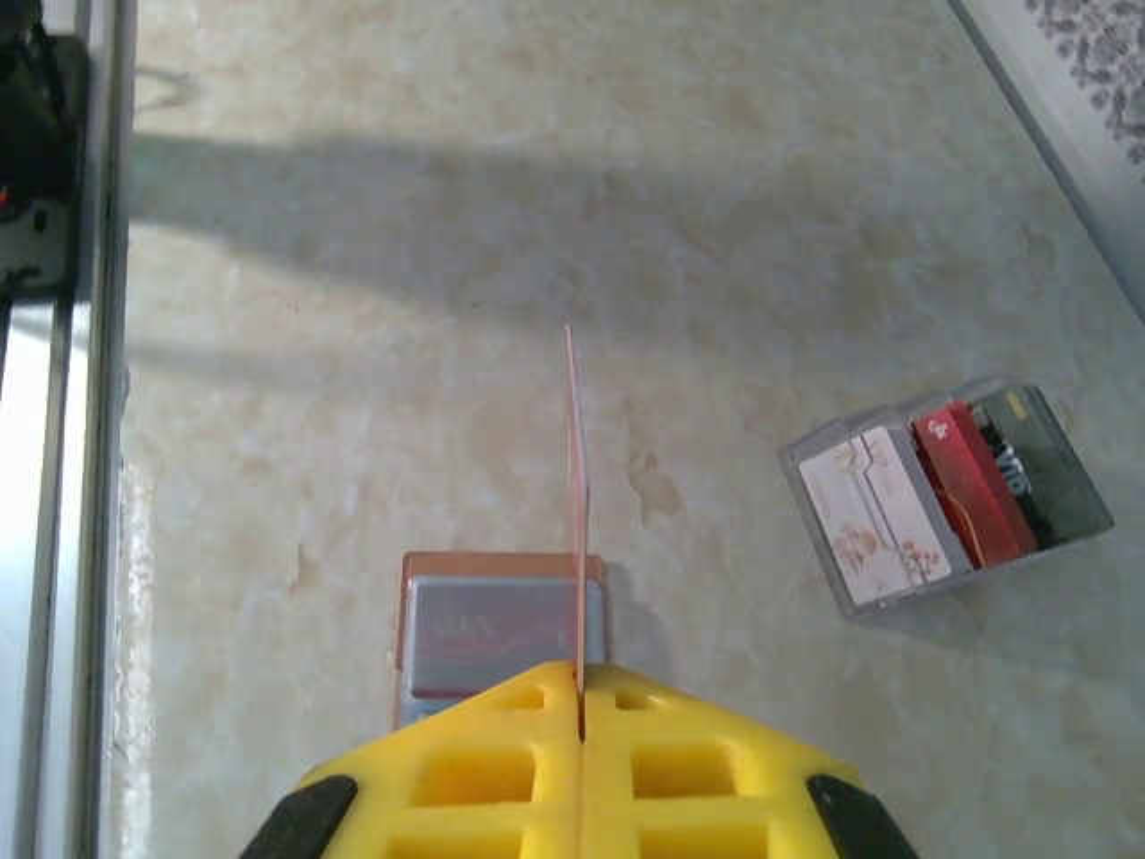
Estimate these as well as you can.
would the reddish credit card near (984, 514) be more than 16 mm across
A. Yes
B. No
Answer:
A.
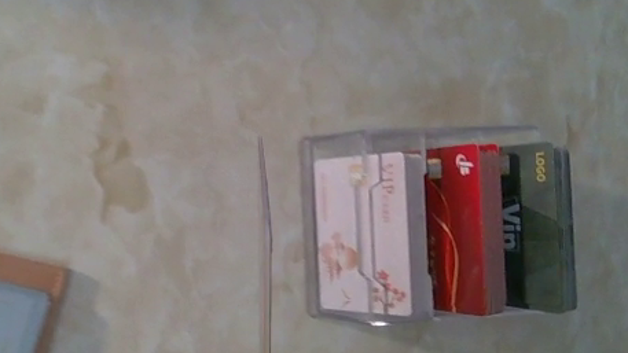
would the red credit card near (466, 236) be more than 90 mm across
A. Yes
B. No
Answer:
B.
